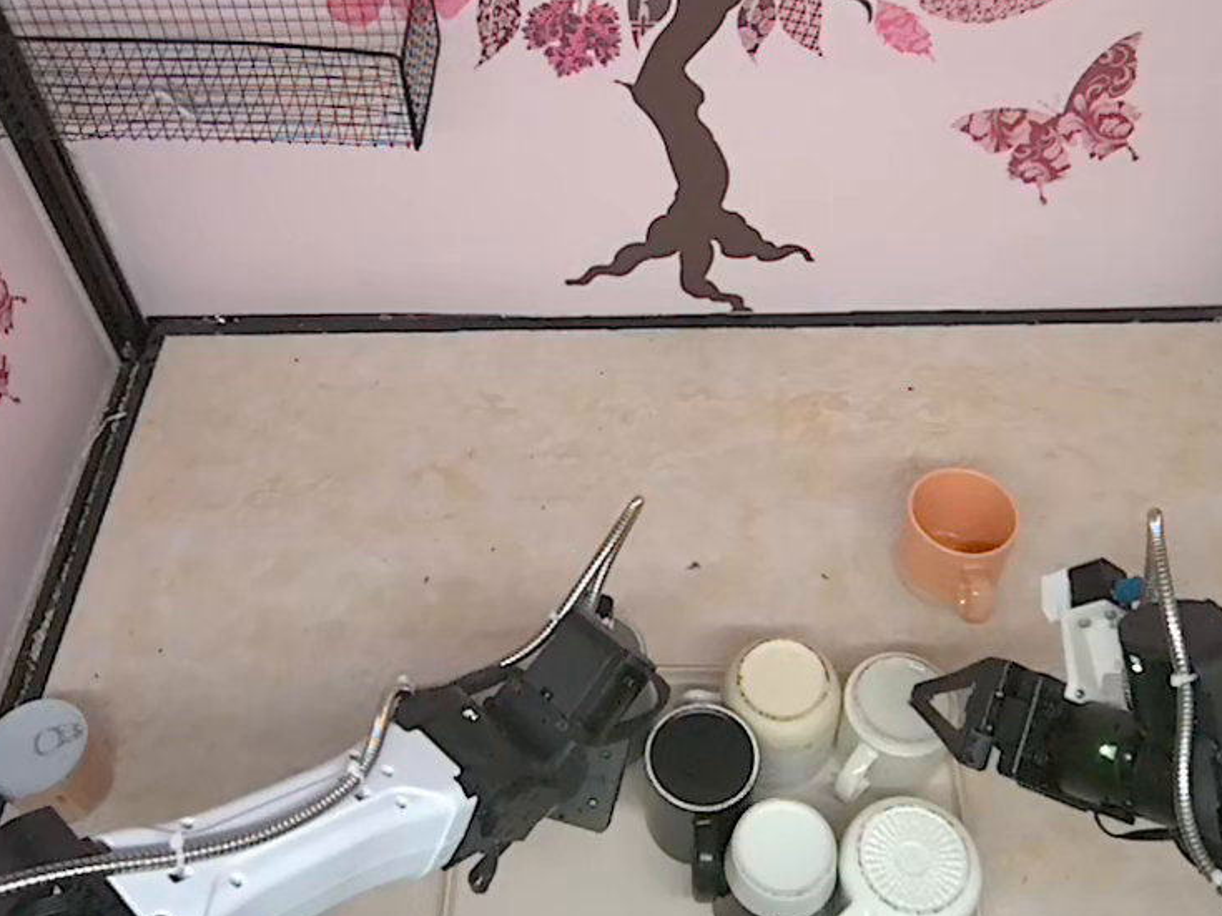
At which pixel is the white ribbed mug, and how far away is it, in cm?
(911, 865), 79.8 cm
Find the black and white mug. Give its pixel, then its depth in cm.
(782, 865), 78.7 cm
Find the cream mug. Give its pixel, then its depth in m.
(790, 685), 0.875 m
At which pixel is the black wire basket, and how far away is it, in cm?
(87, 14), 97.3 cm
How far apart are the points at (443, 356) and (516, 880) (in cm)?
53.8
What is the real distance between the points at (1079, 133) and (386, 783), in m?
0.902
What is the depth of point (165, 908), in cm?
45.7
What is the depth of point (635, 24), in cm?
104.2
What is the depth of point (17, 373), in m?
1.065
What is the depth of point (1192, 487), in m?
1.103
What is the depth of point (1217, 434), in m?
1.148
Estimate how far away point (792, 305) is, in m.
1.236
